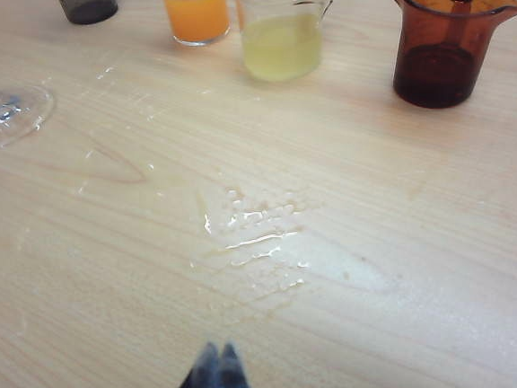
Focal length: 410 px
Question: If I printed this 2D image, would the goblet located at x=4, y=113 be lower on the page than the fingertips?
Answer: no

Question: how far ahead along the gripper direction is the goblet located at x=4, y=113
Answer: 220 millimeters

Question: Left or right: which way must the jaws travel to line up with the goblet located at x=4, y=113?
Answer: left

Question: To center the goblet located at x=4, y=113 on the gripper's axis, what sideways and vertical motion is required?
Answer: left: 183 millimeters; down: 26 millimeters

